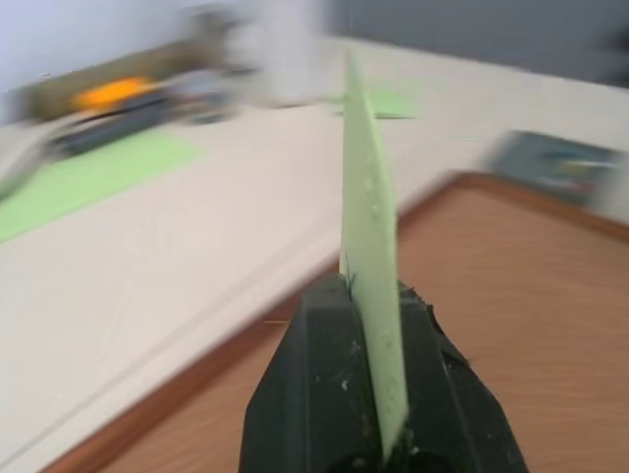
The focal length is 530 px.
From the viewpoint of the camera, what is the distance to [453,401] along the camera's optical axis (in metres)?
0.062

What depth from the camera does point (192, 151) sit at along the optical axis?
20.02 inches

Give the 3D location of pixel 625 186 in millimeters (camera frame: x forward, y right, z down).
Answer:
(415, 245, -39)

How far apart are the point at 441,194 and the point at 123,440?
284mm

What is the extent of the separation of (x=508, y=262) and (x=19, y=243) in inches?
13.57

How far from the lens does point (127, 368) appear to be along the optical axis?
0.278 metres

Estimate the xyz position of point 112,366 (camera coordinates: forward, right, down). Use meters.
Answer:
(0.280, -0.109, 0.071)

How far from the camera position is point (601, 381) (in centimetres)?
24.9

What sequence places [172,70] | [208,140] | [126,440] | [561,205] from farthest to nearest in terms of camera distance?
[172,70], [208,140], [561,205], [126,440]

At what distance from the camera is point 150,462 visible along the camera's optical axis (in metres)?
0.223

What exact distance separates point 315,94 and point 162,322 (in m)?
0.364

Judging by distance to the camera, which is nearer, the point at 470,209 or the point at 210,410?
the point at 210,410

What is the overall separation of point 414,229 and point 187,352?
0.567ft

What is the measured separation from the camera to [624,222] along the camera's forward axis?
1.156 ft

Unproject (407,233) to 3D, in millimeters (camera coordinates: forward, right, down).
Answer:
(360, 63, -2)

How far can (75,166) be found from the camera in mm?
492

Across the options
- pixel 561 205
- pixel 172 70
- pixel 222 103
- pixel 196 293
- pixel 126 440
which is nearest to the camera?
pixel 126 440

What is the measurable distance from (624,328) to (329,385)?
0.270m

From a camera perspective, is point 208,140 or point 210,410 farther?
point 208,140

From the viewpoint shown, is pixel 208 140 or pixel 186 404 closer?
pixel 186 404

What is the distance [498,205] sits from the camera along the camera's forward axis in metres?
0.384

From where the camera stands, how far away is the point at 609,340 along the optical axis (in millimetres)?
271

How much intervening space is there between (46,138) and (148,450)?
1.419 ft
